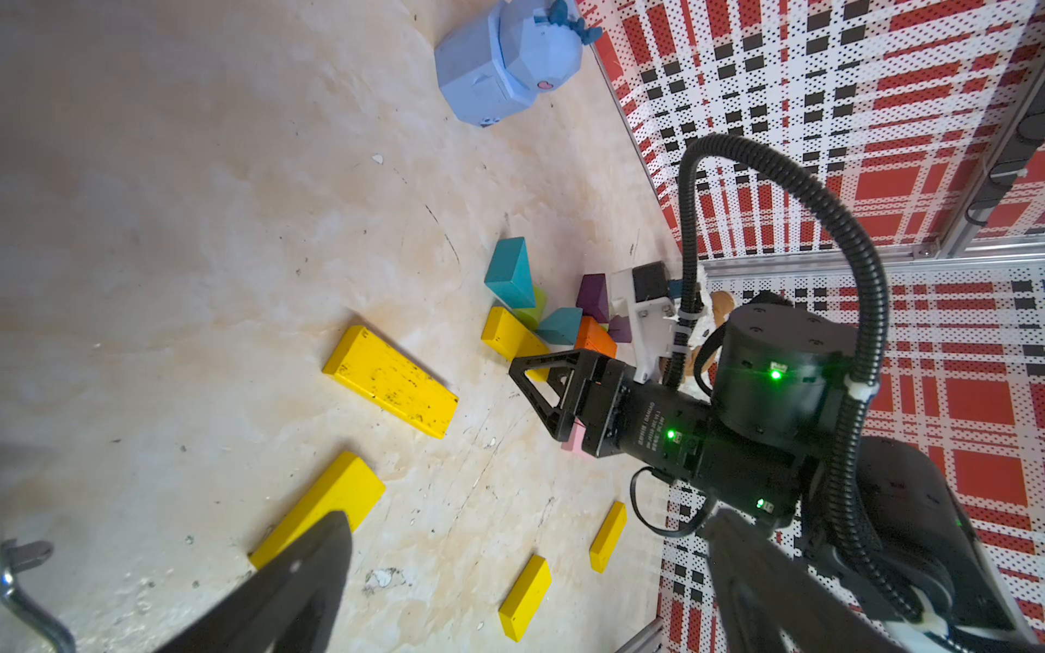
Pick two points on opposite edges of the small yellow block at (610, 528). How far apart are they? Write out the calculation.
Real span ≈ 9.2 cm
Edge pixels: (593, 568), (622, 503)
Span in the image = √((622 − 593)² + (568 − 503)²) = 71 px
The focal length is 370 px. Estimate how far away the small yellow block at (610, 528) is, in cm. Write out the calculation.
Distance = focal length × real span ÷ span in the image = 370 × 9.2 ÷ 71 = 47.9 cm
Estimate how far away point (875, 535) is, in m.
0.182
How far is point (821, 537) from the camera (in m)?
0.189
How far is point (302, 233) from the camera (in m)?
0.194
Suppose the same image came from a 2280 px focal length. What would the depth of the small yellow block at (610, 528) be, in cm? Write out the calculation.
Distance = focal length × real span ÷ span in the image = 2280 × 9.2 ÷ 71 = 295.4 cm
